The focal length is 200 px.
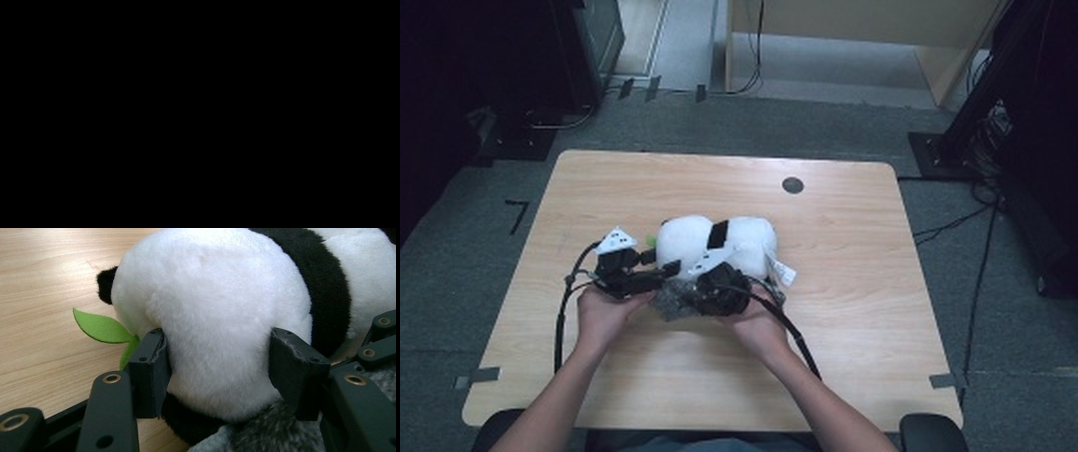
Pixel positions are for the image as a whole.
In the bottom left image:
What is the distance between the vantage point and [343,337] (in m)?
0.133

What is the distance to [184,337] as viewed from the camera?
9.2cm

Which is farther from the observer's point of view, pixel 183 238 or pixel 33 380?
pixel 33 380

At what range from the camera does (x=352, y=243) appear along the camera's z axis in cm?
13.0

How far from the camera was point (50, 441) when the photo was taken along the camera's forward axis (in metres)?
0.059

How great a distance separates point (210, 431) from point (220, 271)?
0.084 metres

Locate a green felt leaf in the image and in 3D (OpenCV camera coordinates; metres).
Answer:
[100,327], at (-0.087, -0.011, 0.181)

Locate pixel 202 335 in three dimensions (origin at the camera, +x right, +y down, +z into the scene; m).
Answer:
(0.002, -0.002, 0.099)

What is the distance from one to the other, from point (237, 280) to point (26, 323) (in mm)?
173

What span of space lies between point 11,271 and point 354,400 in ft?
0.901

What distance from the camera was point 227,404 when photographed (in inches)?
4.08

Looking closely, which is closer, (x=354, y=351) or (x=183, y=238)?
(x=183, y=238)

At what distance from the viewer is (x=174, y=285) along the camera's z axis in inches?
4.05

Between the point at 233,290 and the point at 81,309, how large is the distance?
0.153 metres

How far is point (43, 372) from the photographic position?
14.5 centimetres

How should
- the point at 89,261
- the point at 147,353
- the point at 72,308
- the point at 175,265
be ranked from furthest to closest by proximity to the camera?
the point at 89,261
the point at 72,308
the point at 175,265
the point at 147,353

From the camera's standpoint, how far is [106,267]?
23.6 centimetres

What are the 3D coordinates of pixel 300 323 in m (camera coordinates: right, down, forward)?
(0.052, -0.008, 0.103)

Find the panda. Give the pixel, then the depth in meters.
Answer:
[210, 298], 0.100 meters
